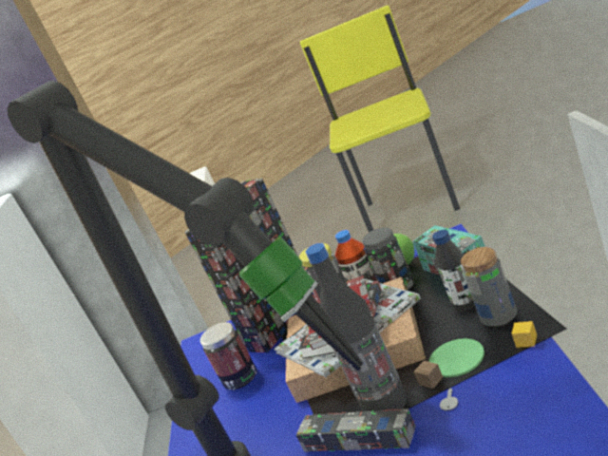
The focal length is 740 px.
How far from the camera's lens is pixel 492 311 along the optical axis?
48.57 inches

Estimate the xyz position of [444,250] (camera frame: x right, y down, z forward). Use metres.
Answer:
(0.246, 0.039, 1.291)

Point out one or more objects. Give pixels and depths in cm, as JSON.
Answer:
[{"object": "key", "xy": [448, 402], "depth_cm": 113.2}, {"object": "block", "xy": [524, 334], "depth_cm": 116.5}, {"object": "jar", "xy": [387, 256], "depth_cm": 143.1}]

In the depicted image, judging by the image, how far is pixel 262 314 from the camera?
4.846 feet

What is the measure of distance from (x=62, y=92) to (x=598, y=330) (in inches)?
68.05

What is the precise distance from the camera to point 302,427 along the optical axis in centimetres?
116.7

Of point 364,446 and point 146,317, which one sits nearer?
point 146,317

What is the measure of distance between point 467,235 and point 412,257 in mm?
161

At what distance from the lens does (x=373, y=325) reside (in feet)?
3.68

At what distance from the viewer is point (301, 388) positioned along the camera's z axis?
1.28 metres

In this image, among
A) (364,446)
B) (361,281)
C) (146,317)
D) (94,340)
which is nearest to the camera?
(146,317)

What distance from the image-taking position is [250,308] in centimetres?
145.1

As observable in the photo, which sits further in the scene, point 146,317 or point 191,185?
point 146,317

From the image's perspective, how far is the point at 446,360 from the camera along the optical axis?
48.05 inches

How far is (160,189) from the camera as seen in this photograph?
2.872ft

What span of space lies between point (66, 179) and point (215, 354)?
0.53 m

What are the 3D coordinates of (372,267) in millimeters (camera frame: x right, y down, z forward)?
(137, 78, 1459)

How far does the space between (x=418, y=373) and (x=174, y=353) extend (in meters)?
0.39
